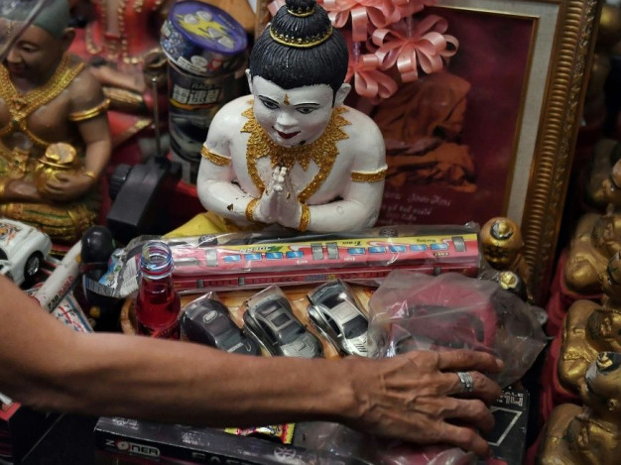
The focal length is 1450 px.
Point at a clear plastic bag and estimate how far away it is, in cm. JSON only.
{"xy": [453, 320], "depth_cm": 163.4}
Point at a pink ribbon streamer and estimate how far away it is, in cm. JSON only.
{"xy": [415, 47], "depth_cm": 183.3}
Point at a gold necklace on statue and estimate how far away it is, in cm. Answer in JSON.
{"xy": [296, 153], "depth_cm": 173.0}
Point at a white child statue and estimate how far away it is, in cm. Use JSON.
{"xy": [293, 138], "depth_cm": 167.4}
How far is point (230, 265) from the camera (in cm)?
171.2
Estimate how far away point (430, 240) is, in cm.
176.4
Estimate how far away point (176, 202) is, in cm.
201.8
